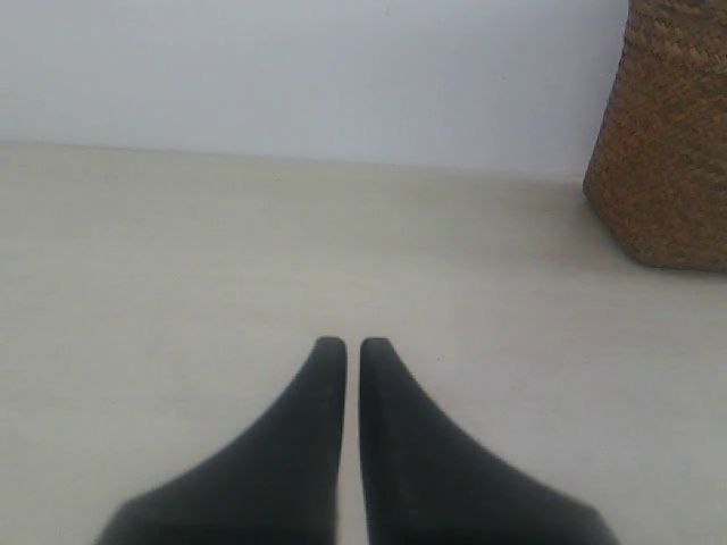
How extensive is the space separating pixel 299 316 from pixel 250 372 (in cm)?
6.6

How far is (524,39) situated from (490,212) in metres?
0.191

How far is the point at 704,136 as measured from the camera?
0.426 meters

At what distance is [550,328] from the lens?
1.392 feet

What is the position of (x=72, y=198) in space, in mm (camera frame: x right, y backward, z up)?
(-285, -556, 48)

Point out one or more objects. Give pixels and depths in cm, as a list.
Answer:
- basket (671, 148): 45.0 cm

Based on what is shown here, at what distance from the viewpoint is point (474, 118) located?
65.0 cm

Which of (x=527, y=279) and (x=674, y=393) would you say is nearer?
(x=674, y=393)

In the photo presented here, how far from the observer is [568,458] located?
0.325m

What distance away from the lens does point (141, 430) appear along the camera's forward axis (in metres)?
0.324

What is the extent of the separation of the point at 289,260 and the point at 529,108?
0.347 meters

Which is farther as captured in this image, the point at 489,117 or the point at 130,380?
the point at 489,117

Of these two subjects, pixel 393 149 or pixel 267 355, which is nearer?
pixel 267 355

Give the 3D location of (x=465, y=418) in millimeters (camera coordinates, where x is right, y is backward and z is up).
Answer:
(64, -345, -105)

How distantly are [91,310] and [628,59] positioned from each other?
479mm

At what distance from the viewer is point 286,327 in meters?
0.408

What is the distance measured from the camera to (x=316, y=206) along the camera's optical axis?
1.885 ft

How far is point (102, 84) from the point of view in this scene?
0.626 m
